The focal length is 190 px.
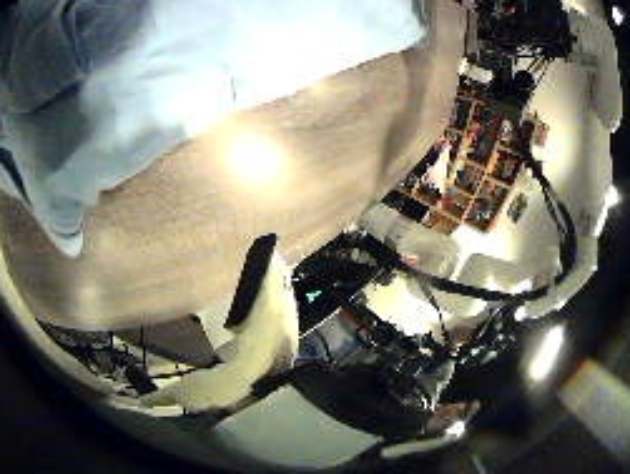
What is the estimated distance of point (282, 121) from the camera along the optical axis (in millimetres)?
138

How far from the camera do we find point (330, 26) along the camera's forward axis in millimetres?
89

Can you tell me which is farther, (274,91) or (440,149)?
(440,149)

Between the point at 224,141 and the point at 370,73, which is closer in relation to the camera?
the point at 224,141

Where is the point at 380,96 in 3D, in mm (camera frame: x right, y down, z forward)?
(98, -180, 205)

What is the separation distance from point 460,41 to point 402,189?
2.29 metres

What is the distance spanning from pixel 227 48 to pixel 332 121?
135 millimetres

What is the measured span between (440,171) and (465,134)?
72.0 centimetres

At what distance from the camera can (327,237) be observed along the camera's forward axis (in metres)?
0.35

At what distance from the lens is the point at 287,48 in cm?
8.7

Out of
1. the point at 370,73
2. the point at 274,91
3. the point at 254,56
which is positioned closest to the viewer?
the point at 254,56

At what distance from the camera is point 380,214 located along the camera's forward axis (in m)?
0.53

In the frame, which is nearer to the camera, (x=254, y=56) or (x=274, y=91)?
(x=254, y=56)

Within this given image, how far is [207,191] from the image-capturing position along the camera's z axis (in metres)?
0.14

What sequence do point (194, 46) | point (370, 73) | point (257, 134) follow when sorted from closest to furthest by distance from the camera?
point (194, 46)
point (257, 134)
point (370, 73)

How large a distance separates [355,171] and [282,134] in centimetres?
15.6

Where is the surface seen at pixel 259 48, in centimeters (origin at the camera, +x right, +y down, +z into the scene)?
(-3.7, -11.7, 7.7)

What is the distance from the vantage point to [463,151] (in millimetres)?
1720

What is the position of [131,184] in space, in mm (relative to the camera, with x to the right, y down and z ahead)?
(-127, -19, 98)

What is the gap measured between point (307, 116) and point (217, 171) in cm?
9.7

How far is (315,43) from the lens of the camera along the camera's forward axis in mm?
95

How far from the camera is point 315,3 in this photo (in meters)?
0.07

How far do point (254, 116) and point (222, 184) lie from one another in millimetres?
63
